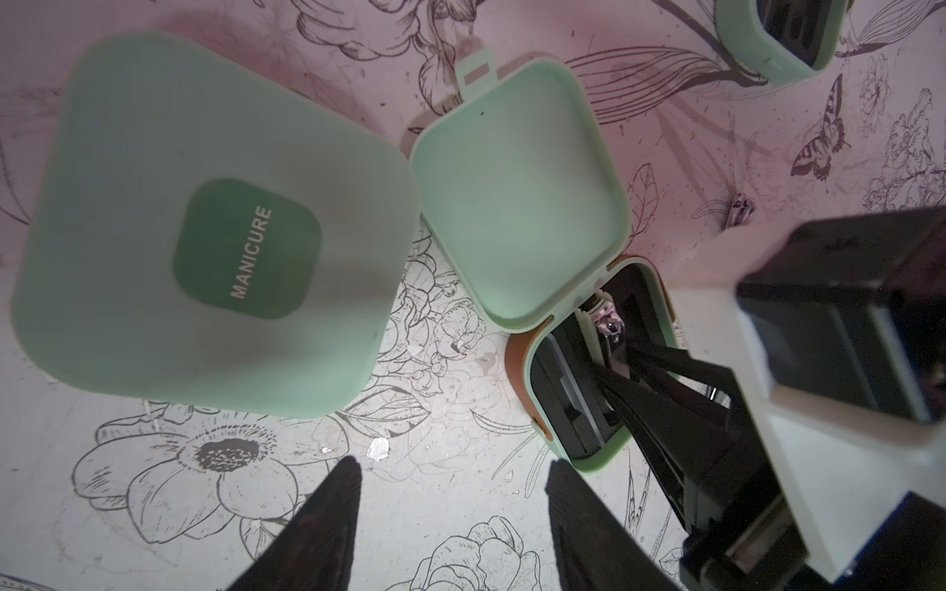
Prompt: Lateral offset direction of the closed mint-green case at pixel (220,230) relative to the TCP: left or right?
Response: Left, as far as I can tell.

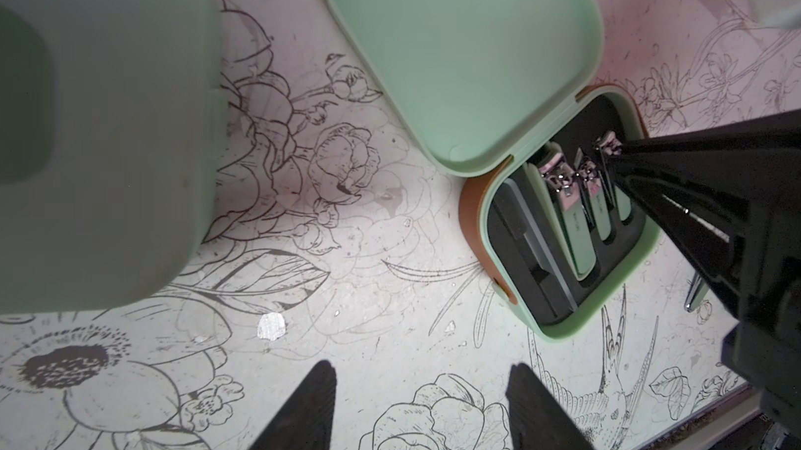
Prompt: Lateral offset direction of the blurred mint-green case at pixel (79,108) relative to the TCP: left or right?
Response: Left, as far as I can tell.

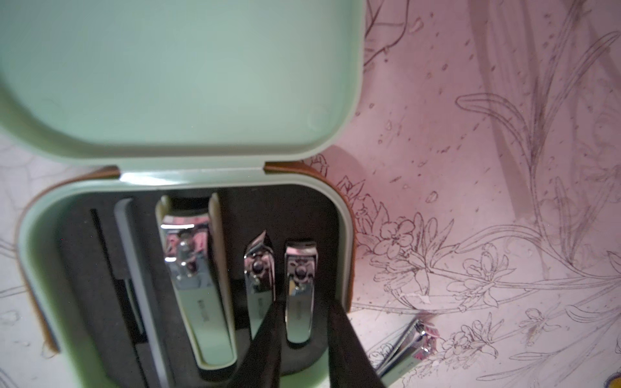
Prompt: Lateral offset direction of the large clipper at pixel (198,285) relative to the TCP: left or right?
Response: Left, as far as I can tell.

